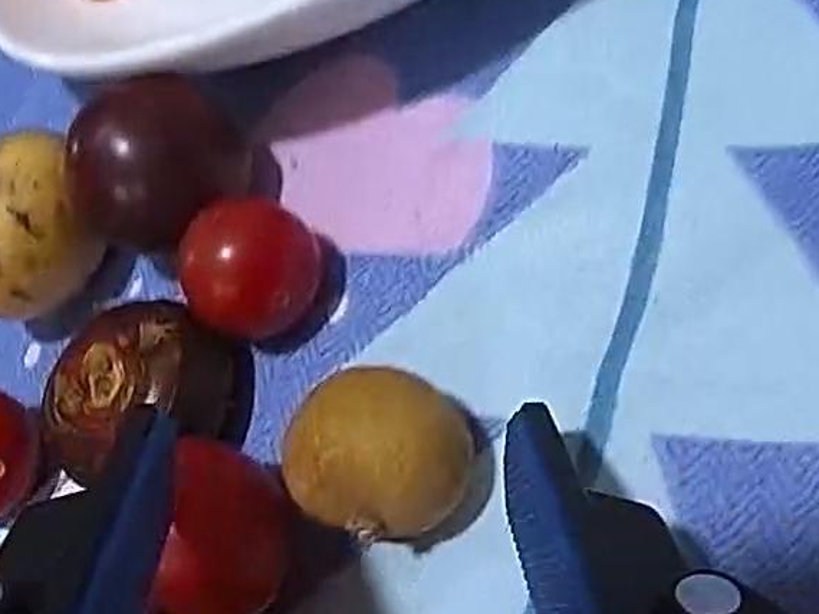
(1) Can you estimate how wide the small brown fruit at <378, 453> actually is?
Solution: 28mm
